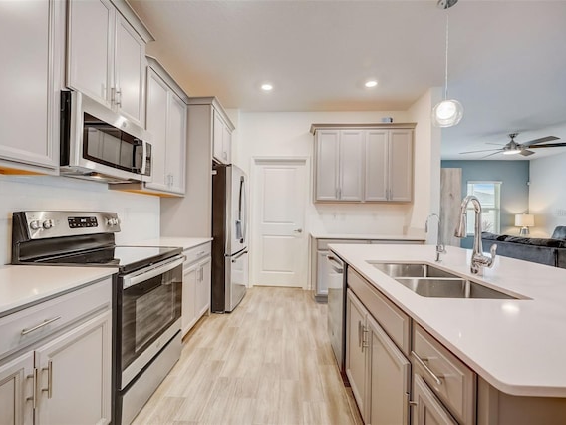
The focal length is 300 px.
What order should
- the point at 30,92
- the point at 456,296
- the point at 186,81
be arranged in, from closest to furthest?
the point at 30,92 < the point at 456,296 < the point at 186,81

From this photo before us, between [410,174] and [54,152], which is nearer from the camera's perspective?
[54,152]

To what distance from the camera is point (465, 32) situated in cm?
265

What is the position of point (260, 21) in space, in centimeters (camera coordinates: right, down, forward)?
(-19, -163, 253)

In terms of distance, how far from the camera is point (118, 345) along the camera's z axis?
1503 mm

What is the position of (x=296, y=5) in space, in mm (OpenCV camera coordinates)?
(104, -1623, 2327)

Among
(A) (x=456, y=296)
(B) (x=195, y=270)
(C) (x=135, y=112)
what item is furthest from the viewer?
(B) (x=195, y=270)

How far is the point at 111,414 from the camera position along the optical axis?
1.47 m

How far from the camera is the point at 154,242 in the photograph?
2.79 metres

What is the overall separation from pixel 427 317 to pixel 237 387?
163 cm

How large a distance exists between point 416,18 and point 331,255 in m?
2.09

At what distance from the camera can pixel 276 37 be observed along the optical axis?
108 inches

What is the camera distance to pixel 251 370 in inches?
88.8

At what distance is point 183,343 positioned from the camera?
266 cm

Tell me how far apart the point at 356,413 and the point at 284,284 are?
9.78ft

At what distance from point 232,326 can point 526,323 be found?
2.69m

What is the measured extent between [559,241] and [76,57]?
5732 millimetres

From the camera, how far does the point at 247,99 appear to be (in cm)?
423

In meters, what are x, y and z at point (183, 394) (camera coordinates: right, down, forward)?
(-0.66, 1.20, 1.93)

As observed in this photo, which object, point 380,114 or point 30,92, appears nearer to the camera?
point 30,92

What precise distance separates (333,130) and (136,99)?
2857 millimetres

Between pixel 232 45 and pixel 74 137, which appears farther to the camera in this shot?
pixel 232 45

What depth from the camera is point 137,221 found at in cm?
287
